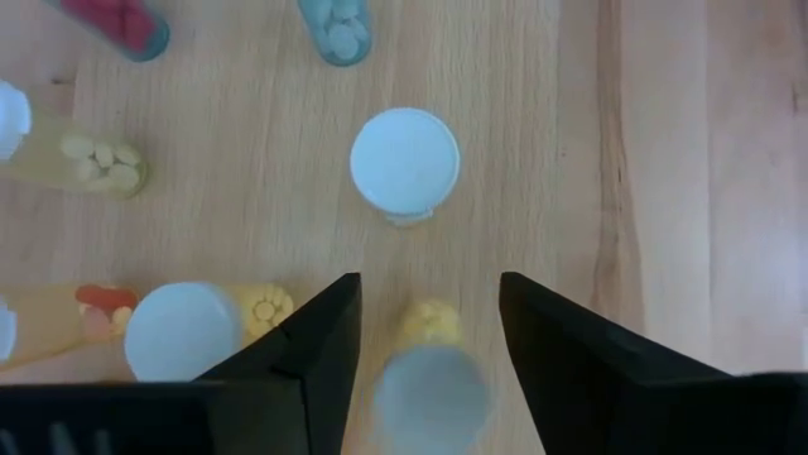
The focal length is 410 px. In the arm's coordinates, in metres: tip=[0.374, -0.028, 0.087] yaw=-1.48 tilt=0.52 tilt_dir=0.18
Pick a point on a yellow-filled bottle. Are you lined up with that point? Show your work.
Yellow-filled bottle: pixel (429, 378)
Going straight down, the gripper lands at: (434, 293)
Error right in the picture ≈ -0.003 m
Error up in the picture ≈ -0.019 m
Picture right, in the arm's axes = (cos(yaw), sin(yaw)) = (cos(-1.48), sin(-1.48)) = (0.091, -0.996)
Picture up, in the arm's axes = (-sin(yaw), cos(yaw)) = (0.996, 0.091)
Move = error right × picture right + error up × picture up = -0.003 × (0.091, -0.996) + (-0.019) × (0.996, 0.091) = (-0.019, 0.001) m
Target = tip + move = (0.374, -0.028) + (-0.019, 0.001) = (0.355, -0.027) m
Distance to move = √((-0.019)² + 0.001²) = 0.019 m
Lined up (within 0.02 m)? 0.019 < 0.02, so yes
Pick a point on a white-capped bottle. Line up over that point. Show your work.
White-capped bottle: pixel (404, 161)
Going straight down, the gripper lands at: (434, 293)
Error right in the picture ≈ -0.008 m
Error up in the picture ≈ 0.031 m
Picture right, in the arm's axes = (cos(yaw), sin(yaw)) = (cos(-1.48), sin(-1.48)) = (0.091, -0.996)
Picture up, in the arm's axes = (-sin(yaw), cos(yaw)) = (0.996, 0.091)
Move = error right × picture right + error up × picture up = -0.008 × (0.091, -0.996) + 0.031 × (0.996, 0.091) = (0.030, 0.011) m
Target = tip + move = (0.374, -0.028) + (0.030, 0.011) = (0.404, -0.017) m
Distance to move = √(0.030² + 0.011²) = 0.032 m
Lined up already (within 0.02 m)? 0.032 ≥ 0.02, so no
